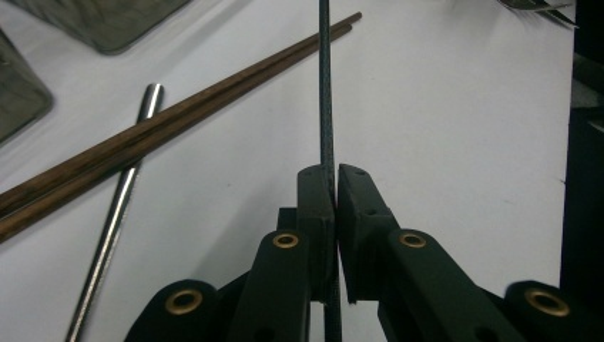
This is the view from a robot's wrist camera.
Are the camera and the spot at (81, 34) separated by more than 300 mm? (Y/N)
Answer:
N
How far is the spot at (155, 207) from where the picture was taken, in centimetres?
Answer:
Maybe 14.1 cm.
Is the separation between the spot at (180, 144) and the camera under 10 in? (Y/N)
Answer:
Y
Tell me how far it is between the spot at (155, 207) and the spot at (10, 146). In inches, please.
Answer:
Estimated: 3.0 in.
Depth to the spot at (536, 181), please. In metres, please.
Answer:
Depth: 0.182 m.
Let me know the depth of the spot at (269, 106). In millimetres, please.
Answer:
Around 178 mm.
